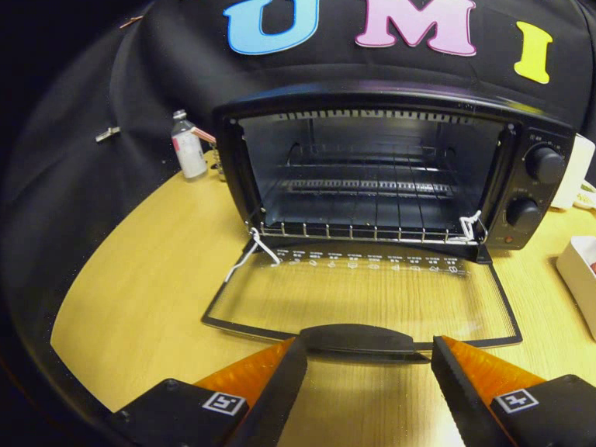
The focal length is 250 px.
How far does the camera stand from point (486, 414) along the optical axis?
4.4cm

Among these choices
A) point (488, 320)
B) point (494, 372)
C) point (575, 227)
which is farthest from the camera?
point (575, 227)

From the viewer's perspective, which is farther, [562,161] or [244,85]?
[244,85]

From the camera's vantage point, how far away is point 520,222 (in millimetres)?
172

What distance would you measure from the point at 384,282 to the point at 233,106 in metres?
0.245

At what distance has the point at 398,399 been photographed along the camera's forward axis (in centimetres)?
14.2

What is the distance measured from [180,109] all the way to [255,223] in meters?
0.754

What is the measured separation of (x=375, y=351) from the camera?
17.3 cm

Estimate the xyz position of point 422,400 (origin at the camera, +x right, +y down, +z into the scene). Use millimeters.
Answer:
(85, 160, 133)

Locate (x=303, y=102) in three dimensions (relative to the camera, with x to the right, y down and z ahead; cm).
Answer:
(-0.2, -10.7, 17.9)

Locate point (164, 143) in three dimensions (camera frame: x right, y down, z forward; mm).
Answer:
(-528, -341, 822)

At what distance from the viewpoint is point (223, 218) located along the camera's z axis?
419mm

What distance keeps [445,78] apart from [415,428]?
0.872 meters

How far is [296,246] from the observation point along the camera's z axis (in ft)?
1.071

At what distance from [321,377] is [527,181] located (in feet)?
0.901

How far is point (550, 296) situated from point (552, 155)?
0.592 ft

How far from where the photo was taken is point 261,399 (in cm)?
7.9

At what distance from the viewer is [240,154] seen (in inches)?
9.14

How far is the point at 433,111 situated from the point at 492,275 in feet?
0.691

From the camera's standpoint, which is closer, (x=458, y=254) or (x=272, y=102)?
(x=272, y=102)

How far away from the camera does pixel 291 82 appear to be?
65.9 centimetres

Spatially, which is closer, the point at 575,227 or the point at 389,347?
the point at 389,347

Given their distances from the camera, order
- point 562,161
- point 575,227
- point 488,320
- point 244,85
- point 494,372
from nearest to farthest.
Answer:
point 494,372
point 562,161
point 488,320
point 575,227
point 244,85
